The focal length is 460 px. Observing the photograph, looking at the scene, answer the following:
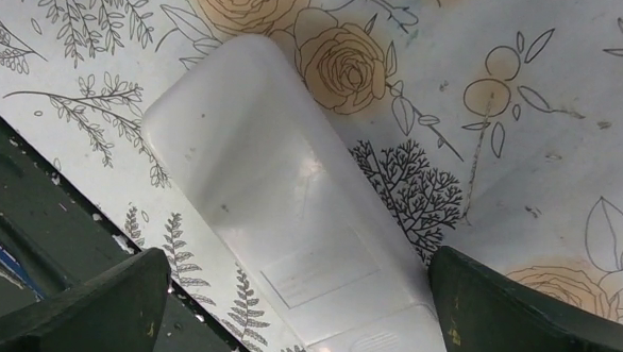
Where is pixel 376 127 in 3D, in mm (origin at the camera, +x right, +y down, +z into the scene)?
(21, -15, 147)

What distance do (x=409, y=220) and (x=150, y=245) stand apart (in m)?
0.107

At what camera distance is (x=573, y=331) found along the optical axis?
7.8 centimetres

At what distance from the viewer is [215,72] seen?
0.134m

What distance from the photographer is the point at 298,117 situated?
0.436 feet

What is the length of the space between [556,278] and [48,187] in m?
0.199

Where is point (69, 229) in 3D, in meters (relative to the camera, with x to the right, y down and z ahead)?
(-0.107, 0.023, 0.198)

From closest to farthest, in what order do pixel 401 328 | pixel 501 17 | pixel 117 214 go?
pixel 501 17 < pixel 401 328 < pixel 117 214

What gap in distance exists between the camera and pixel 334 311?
154 mm

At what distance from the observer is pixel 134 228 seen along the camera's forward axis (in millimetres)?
189

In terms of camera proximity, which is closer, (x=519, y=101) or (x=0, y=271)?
(x=519, y=101)

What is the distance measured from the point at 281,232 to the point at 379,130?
0.045 metres

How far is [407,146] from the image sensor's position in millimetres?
146

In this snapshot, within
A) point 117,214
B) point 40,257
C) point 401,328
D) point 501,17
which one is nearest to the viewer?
point 501,17

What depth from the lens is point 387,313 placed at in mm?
149

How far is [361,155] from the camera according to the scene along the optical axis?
151 mm

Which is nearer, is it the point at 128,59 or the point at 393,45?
the point at 393,45

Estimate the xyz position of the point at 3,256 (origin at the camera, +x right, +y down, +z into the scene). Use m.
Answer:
(-0.148, 0.039, 0.214)

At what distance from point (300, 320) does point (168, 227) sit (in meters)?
0.066

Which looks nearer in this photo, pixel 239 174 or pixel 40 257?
pixel 239 174

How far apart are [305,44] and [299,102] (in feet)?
0.072

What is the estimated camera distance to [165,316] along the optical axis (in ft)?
0.666

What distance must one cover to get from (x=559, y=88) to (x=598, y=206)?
0.038m
